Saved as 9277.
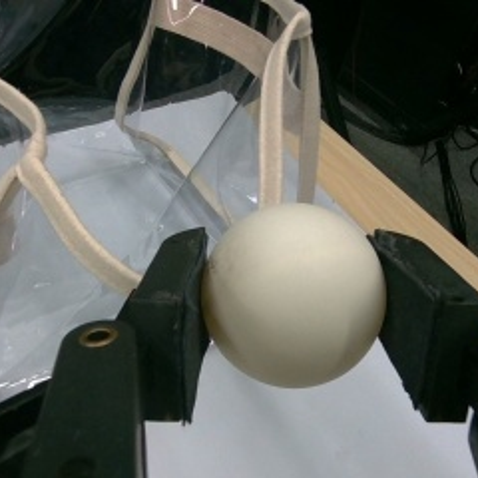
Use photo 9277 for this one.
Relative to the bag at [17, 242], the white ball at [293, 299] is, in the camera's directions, 10.3 cm to the right, 1.0 cm down and 9.1 cm back.
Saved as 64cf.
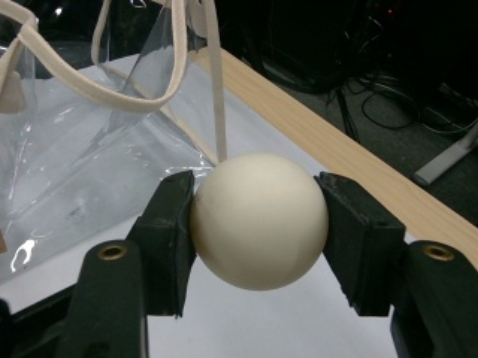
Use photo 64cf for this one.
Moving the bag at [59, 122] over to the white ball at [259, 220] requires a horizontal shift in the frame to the right.
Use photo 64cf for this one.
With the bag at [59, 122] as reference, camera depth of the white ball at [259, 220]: closer.
